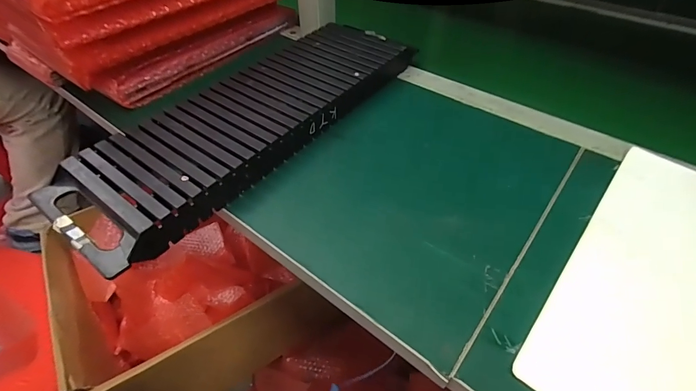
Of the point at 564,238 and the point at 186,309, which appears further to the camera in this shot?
the point at 186,309

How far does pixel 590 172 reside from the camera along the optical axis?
365 millimetres

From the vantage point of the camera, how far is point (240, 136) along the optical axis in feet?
1.189

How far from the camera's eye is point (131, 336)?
84.9cm

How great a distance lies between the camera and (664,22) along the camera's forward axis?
64.7 cm

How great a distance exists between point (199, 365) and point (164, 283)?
0.872 ft

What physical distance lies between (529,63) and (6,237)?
1.650 meters

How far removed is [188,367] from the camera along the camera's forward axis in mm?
680

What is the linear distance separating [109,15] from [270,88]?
191 millimetres

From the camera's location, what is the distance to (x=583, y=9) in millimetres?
681

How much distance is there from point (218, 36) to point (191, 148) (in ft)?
0.853

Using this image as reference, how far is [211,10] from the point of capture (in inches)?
19.25

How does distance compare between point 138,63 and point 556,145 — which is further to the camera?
point 138,63

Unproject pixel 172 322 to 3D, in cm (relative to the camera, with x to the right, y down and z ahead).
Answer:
(-38.1, 27.4, 78.8)

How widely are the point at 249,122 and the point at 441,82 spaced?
0.888 feet

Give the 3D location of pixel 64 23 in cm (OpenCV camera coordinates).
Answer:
(-29.2, -17.7, 37.6)

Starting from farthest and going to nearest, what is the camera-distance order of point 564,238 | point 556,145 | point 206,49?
1. point 206,49
2. point 556,145
3. point 564,238

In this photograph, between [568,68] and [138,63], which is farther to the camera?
[568,68]

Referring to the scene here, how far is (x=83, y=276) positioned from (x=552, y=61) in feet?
3.614

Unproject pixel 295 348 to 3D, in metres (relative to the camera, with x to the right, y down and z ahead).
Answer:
(-0.117, 0.344, 0.820)

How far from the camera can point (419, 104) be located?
46.0 centimetres

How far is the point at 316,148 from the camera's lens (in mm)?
404

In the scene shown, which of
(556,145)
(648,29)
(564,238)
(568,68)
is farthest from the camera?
(568,68)
